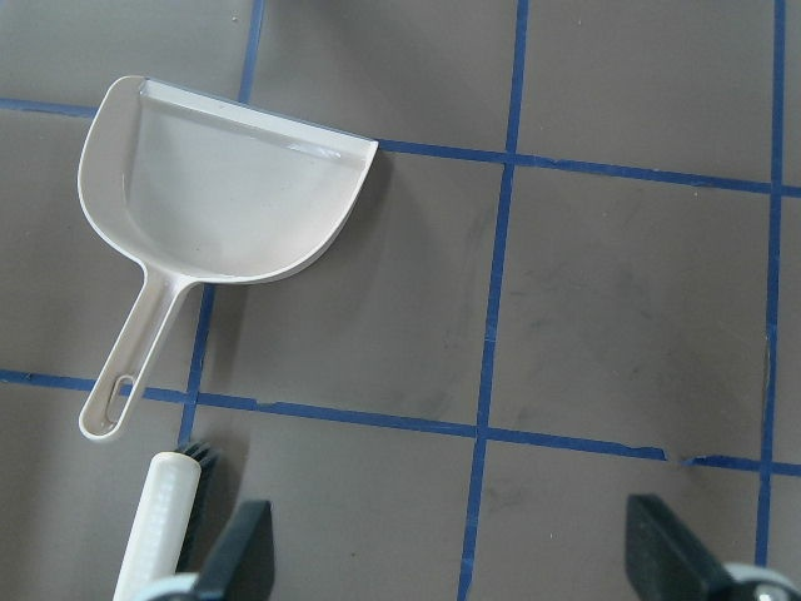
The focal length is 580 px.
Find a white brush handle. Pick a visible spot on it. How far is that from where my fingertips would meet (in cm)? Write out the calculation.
Where the fingertips would meet: at (447, 514), depth ~ 16.0 cm
White brush handle: at (173, 475), depth ~ 42.5 cm
Forward = object depth - fingertip depth = 42.5 - 16.0 = 26.5 cm
Right of the fingertips ~ -18.3 cm
Down from the fingertips ~ 7.1 cm
Total distance = sqrt(forward**2 + right**2 + down**2) = sqrt(26.5**2 + (-18.3)**2 + 7.1**2) = 33.0 cm
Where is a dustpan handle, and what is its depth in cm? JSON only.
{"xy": [104, 418], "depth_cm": 43.9}
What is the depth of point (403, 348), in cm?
48.9
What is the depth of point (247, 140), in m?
0.505
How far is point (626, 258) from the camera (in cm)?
49.7
